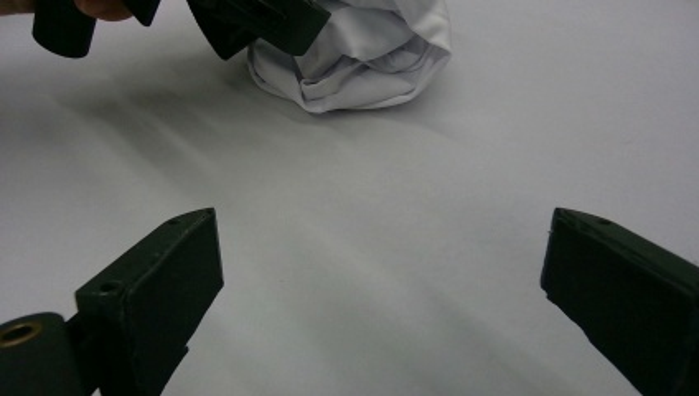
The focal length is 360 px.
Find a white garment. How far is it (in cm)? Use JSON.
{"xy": [375, 58], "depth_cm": 18.3}
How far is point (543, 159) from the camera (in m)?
0.176
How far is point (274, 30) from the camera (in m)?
0.150
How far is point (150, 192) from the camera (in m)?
0.165
